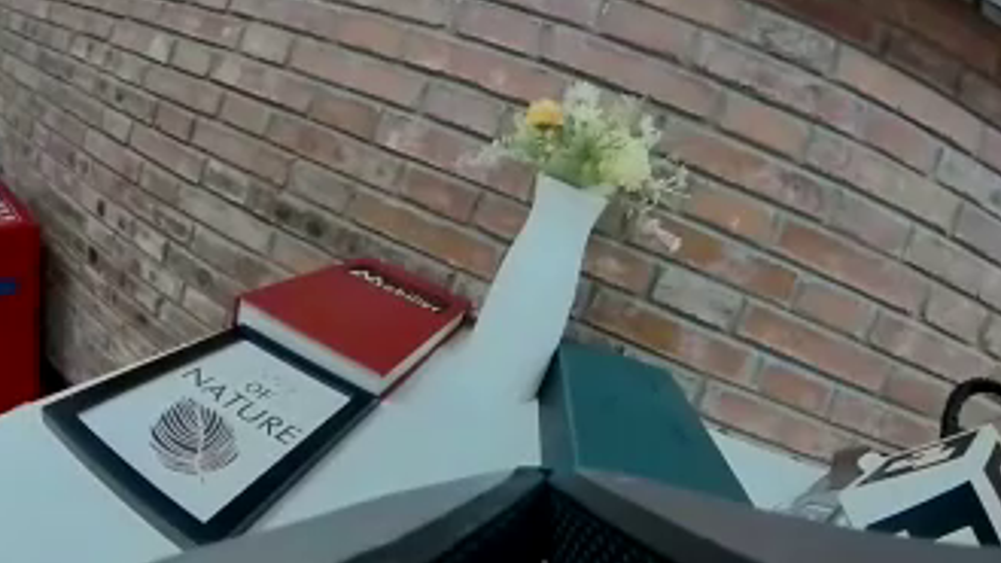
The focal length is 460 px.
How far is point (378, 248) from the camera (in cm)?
64.2
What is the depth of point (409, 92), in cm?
60.6
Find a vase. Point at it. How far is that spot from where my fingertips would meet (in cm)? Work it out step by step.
Where the fingertips would meet: pixel (561, 460), depth: about 11.0 cm
Vase: pixel (521, 321), depth: about 47.0 cm
Forward = object depth - fingertip depth = 47.0 - 11.0 = 36.0 cm
Right of the fingertips: about -1.6 cm
Down from the fingertips: about 2.1 cm
Total distance = sqrt(forward^2 + right^2 + down^2) = sqrt(36.0^2 + (-1.6)^2 + 2.1^2) = 36.1 cm
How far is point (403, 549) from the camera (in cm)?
6.4
